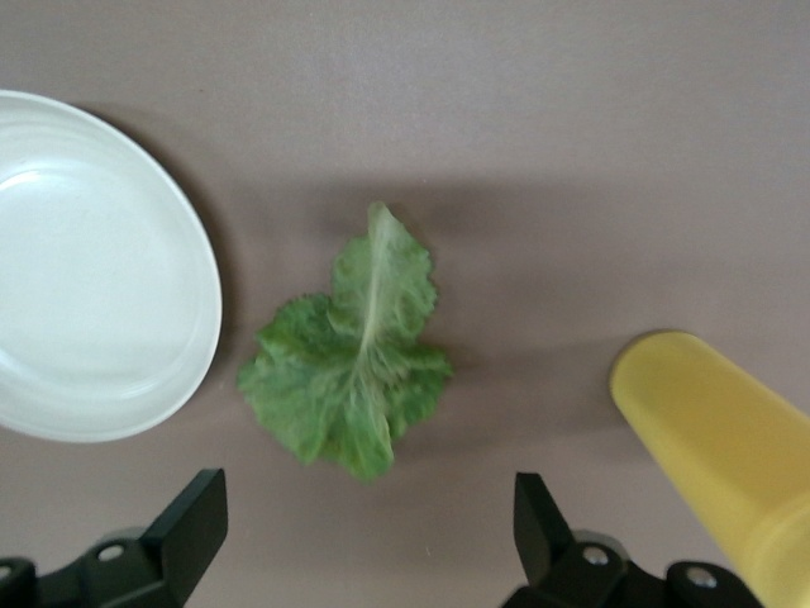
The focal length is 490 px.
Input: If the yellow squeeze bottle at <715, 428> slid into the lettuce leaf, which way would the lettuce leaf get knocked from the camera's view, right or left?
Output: left
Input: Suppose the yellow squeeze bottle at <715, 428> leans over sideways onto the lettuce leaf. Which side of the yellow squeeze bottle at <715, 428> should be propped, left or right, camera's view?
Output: left
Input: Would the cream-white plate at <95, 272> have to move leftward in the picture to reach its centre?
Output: no
